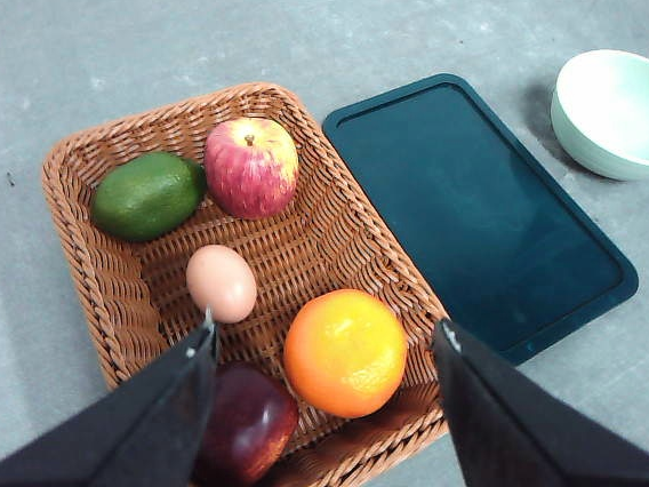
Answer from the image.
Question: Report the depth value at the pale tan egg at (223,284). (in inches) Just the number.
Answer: 13.6

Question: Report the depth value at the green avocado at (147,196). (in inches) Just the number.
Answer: 14.3

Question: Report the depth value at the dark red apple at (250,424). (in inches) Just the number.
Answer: 11.1

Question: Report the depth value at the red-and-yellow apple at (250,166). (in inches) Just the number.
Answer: 14.3

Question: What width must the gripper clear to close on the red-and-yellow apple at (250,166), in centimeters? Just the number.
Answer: 6.8

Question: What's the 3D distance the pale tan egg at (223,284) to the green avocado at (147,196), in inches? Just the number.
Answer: 3.3

